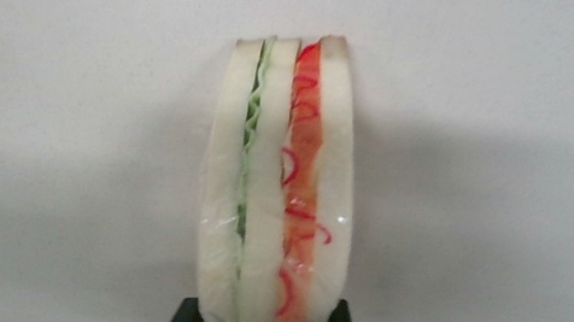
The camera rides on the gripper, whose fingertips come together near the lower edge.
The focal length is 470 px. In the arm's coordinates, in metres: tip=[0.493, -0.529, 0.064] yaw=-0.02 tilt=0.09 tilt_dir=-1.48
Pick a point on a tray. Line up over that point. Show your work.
Tray: pixel (83, 5)
Going straight down, the gripper lands at: (267, 321)
Error right in the picture ≈ -0.075 m
Error up in the picture ≈ 0.111 m
Picture right, in the arm's axes = (cos(yaw), sin(yaw)) = (cos(-0.02), sin(-0.02)) = (1.000, -0.020)
Picture up, in the arm's axes = (-sin(yaw), cos(yaw)) = (0.020, 1.000)
Move = error right * picture right + error up * picture up = -0.075 * (1.000, -0.020) + 0.111 * (0.020, 1.000) = (-0.073, 0.113) m
Target = tip + move = (0.493, -0.529) + (-0.073, 0.113) = (0.420, -0.416) m
Length of the move = sqrt((-0.073)^2 + 0.113^2) = 0.135 m
Already lined up (within 0.02 m)? 0.135 >= 0.02, so no
